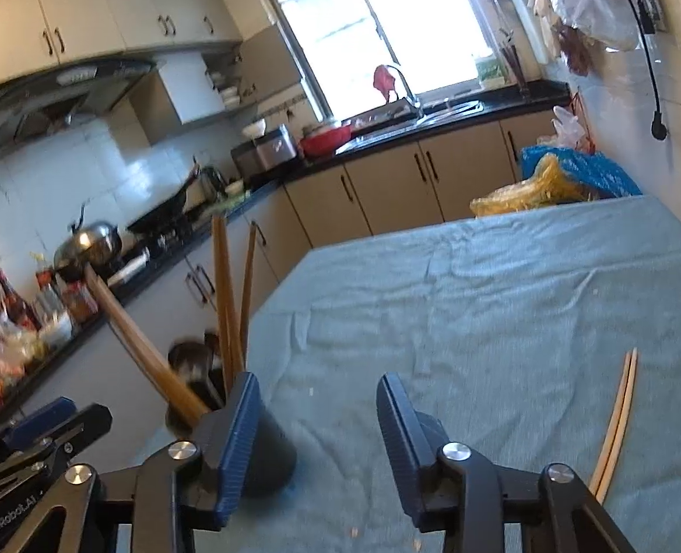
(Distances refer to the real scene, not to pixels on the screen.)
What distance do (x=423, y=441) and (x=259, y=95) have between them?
2440 mm

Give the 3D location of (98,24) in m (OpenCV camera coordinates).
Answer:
(-1.036, -1.139, 1.003)

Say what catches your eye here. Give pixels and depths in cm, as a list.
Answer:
- cup (267, 455): 26.4 cm

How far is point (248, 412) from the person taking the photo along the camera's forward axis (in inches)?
3.76

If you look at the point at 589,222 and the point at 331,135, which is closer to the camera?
the point at 589,222

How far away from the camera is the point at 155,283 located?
107.6 centimetres

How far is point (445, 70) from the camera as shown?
176.7 centimetres

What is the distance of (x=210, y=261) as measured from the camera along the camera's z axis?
51.64 inches

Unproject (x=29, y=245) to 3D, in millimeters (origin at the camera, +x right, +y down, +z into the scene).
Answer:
(-1280, -145, 1059)

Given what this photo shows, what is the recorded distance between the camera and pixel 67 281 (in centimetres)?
101.2

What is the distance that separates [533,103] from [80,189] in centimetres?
200.9

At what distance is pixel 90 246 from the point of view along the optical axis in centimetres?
103.6

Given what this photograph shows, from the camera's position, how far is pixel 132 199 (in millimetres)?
1566

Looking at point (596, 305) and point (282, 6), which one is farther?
point (282, 6)

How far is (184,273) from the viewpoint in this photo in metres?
1.193

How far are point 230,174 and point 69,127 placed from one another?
3.711ft

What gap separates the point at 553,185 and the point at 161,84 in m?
1.750

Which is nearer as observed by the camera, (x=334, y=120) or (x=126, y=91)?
(x=126, y=91)
